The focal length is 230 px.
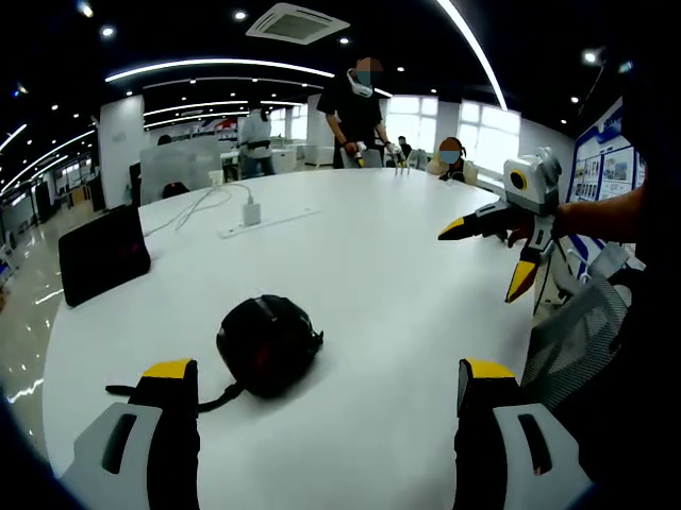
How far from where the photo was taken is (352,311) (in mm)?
301

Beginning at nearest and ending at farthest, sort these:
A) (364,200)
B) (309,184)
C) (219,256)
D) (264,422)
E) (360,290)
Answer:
(264,422), (360,290), (219,256), (364,200), (309,184)

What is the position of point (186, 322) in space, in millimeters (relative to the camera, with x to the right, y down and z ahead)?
(-202, 86, 250)

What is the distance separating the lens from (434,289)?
13.84 inches

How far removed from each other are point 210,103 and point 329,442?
7.202 metres

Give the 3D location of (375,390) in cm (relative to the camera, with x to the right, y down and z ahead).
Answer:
(4.1, 13.4, 20.1)

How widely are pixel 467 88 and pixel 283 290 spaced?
18.932ft

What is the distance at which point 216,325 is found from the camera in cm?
25.5

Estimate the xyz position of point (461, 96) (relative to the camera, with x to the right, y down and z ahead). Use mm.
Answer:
(3288, -4264, 4015)

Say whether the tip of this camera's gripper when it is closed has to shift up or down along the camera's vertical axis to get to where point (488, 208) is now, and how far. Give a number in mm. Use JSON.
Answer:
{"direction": "up", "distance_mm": 129}

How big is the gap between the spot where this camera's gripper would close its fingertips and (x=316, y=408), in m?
0.108

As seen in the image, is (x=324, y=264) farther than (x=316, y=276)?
Yes

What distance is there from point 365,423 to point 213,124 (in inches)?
281.70

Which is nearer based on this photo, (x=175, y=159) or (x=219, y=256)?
(x=219, y=256)

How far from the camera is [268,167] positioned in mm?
2991

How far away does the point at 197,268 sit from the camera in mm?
359

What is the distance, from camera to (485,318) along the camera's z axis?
28.9 centimetres

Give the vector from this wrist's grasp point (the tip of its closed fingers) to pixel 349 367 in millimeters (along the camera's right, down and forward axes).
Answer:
(12, 58, 109)

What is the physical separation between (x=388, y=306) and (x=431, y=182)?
4.456 ft

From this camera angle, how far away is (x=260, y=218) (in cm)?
52.9

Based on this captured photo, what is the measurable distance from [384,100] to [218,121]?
202.56 inches

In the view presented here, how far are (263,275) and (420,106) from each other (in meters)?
6.909

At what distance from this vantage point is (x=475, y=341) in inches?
9.90

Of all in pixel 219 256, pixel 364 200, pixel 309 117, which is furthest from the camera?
pixel 309 117

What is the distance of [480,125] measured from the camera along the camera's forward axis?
4031 millimetres

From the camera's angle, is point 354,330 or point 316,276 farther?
point 316,276

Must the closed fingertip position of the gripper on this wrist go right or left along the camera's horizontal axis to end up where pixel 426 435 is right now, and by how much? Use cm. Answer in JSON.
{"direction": "right", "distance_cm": 8.3}
